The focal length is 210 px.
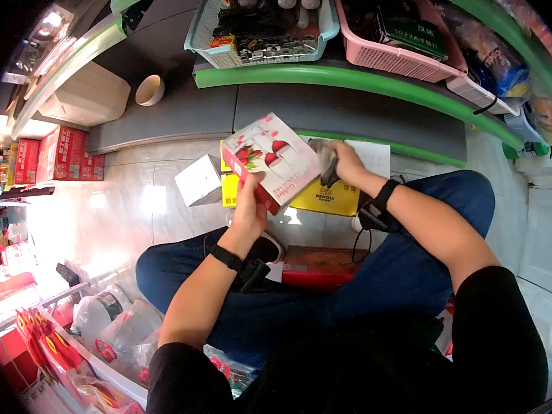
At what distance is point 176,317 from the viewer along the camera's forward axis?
0.293 metres

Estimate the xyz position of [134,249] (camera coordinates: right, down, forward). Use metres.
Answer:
(-0.818, 0.224, 1.004)

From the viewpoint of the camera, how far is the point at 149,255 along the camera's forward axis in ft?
1.339

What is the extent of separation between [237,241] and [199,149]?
2.250ft

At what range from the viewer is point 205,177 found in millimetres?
636

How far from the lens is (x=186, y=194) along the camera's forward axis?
651 mm

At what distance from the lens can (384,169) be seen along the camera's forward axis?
0.572 m

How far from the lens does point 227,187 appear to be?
613mm

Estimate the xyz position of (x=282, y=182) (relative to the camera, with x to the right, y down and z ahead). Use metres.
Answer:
(0.014, -0.049, 0.426)

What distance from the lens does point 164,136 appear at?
0.803 metres

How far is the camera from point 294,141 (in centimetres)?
47.2

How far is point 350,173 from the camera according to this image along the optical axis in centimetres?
43.2

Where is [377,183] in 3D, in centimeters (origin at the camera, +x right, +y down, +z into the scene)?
(21.1, -5.1, 41.0)

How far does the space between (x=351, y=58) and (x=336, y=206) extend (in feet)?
1.283

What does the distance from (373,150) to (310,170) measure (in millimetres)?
261
